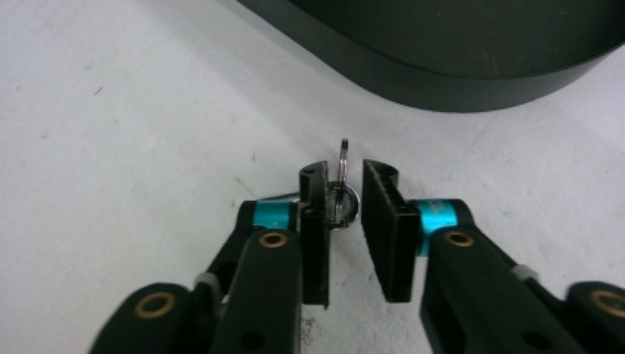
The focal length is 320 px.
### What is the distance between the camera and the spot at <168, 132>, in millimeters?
About 144 mm.

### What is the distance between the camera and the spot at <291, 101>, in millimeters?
About 140 mm.

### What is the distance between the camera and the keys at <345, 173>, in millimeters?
About 119 mm.

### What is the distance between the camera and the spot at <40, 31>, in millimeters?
About 163 mm.

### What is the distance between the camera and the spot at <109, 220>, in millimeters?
About 139 mm.

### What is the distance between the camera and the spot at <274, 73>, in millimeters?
About 143 mm.

